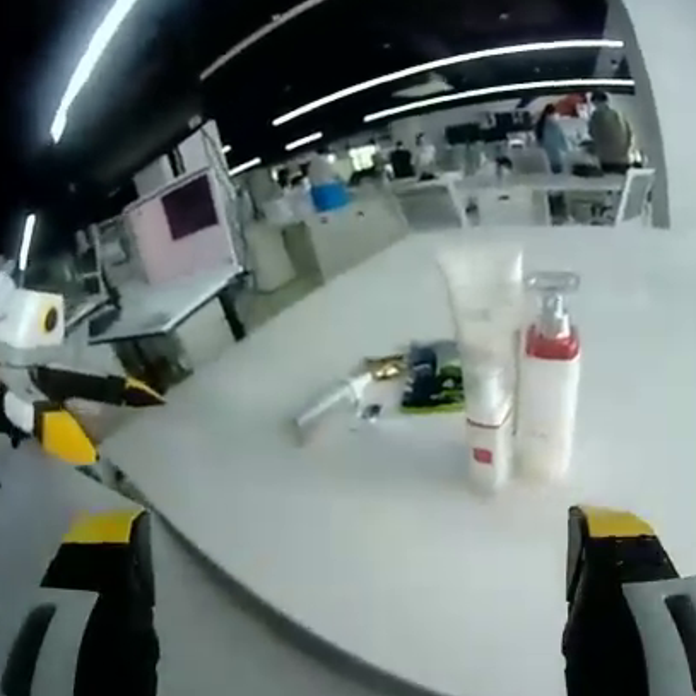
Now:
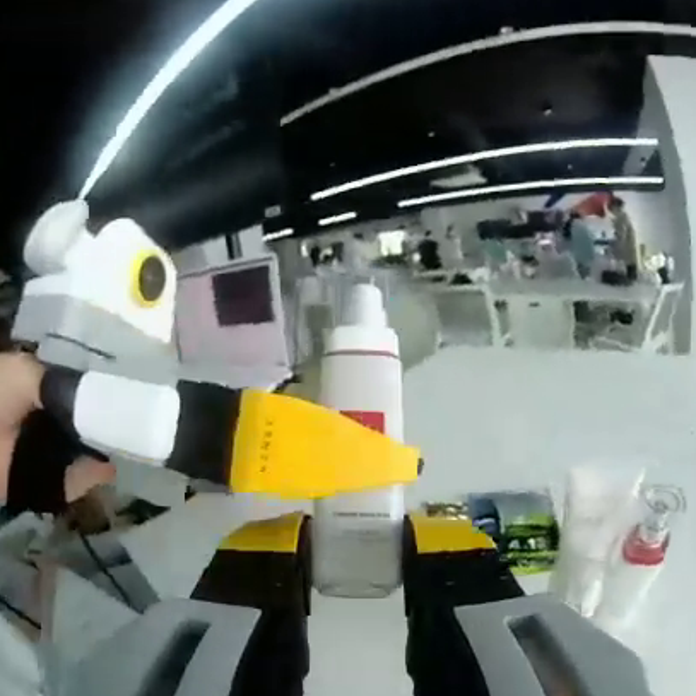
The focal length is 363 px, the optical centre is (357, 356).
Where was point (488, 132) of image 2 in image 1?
[446, 40]
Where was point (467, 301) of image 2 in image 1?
[432, 198]
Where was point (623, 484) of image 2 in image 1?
[503, 269]
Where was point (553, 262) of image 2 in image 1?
[524, 159]
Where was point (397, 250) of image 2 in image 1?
[368, 163]
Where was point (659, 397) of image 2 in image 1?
[618, 261]
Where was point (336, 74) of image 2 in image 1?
[277, 0]
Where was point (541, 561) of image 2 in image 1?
hidden
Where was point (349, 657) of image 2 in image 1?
[279, 501]
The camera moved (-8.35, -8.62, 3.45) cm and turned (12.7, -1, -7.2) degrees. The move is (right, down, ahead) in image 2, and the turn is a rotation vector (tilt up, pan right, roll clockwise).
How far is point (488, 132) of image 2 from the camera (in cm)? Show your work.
Same point in image 1: (446, 40)
Lens distortion: too large to triangulate
Depth by eye: about 346.0 cm
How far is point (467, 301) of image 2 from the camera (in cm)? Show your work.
Same point in image 1: (432, 198)
Lens distortion: too large to triangulate
Depth by eye: about 204.9 cm
